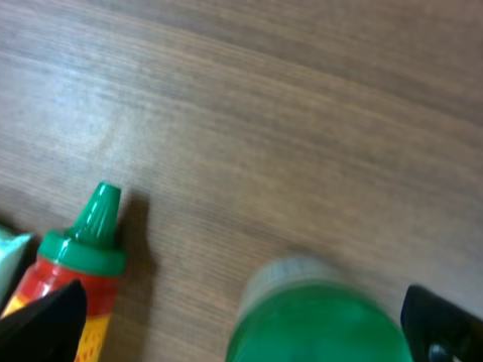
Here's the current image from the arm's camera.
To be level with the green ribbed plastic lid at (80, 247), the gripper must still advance 5.5 cm.
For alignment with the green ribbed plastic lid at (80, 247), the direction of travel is left.
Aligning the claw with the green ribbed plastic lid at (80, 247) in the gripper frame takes 7.8 cm left and 2.2 cm down.
